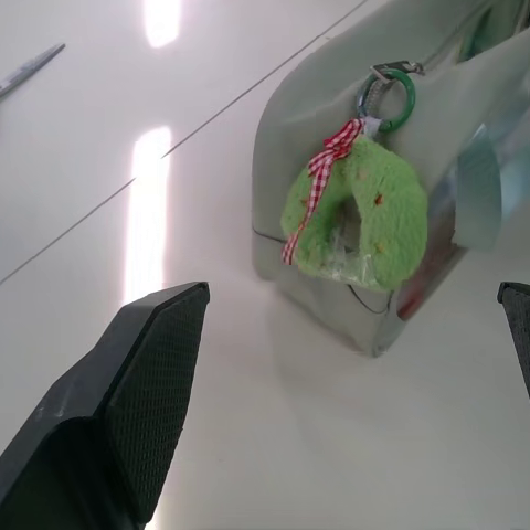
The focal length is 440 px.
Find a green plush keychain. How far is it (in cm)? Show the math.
Location: (356, 168)
Endpoints: (298, 178), (418, 181)
Size in the image = √((418 - 298)² + (181 - 178)²) = 120 px
Physical size ≈ 4.6 cm
Distance from the camera = focal length · physical size / size in the image = 440 · 4.6 / 120 = 16.9 cm
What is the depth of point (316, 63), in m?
0.184
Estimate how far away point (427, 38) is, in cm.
19.3
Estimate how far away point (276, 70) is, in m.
0.435
